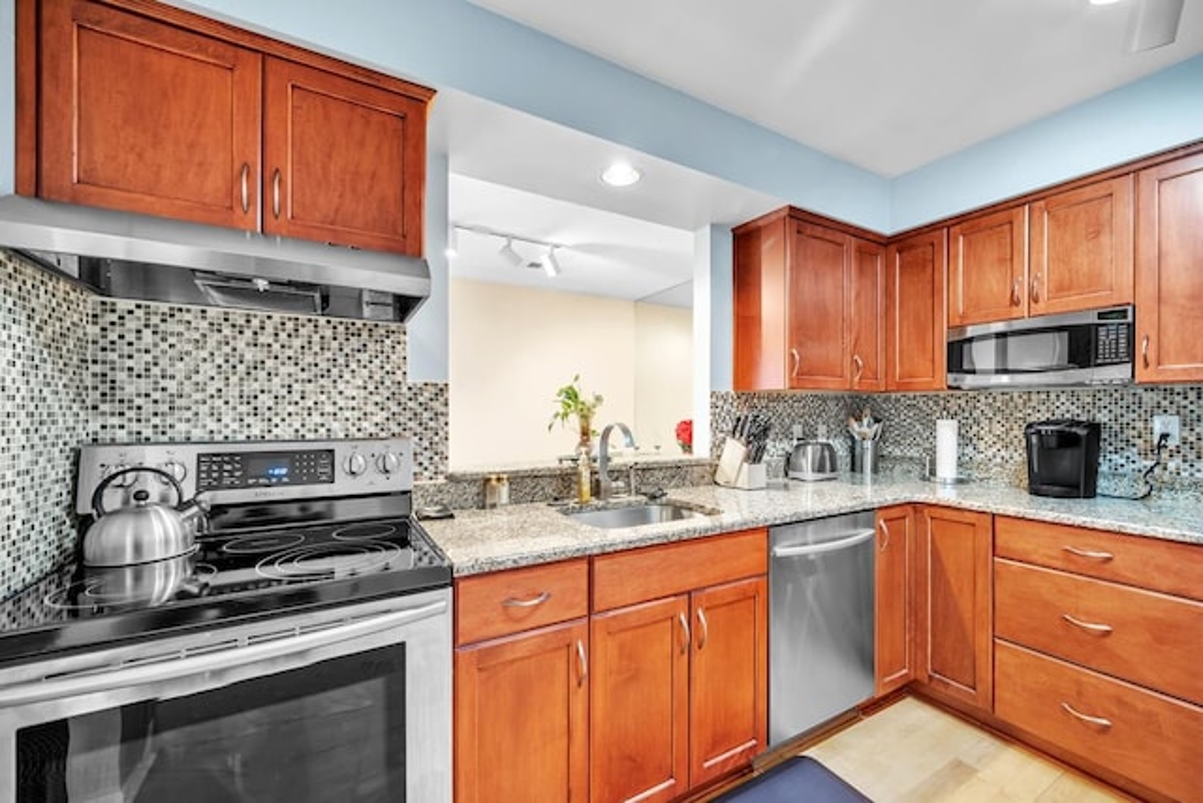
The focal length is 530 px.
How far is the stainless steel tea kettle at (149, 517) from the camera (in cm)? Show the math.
Edges: (91, 507), (205, 507)
Actual size ≈ 26.0 cm
Size in the image = 205 - 91 = 114 px
Depth = focal length × actual size / size in the image = 530 × 26.0 / 114 = 120.9 cm
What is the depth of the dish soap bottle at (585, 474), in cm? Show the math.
Edges: (584, 447), (584, 502)
Actual size ≈ 22.0 cm
Size in the image = 502 - 447 = 55 px
Depth = focal length × actual size / size in the image = 530 × 22.0 / 55 = 212.0 cm
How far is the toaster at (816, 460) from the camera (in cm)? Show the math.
Edges: (787, 460), (838, 460)
Actual size ≈ 26.3 cm
Size in the image = 838 - 787 = 51 px
Depth = focal length × actual size / size in the image = 530 × 26.3 / 51 = 273.3 cm
